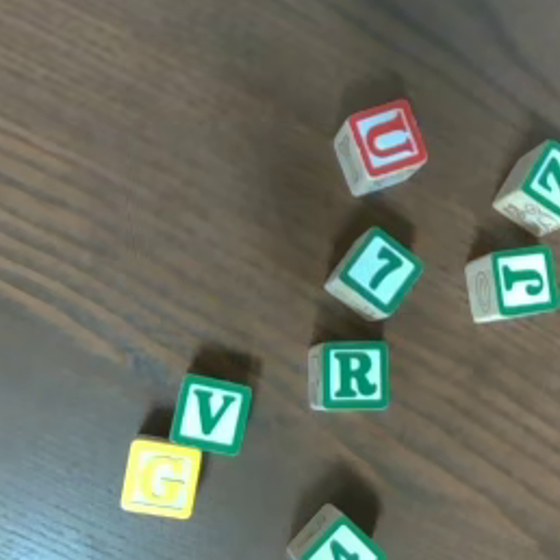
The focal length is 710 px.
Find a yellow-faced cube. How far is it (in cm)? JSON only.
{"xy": [166, 463], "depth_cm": 30.0}
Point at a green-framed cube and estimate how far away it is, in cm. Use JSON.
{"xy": [213, 402], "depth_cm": 30.3}
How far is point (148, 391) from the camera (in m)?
0.330
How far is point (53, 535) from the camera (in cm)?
32.3
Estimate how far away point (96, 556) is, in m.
0.325
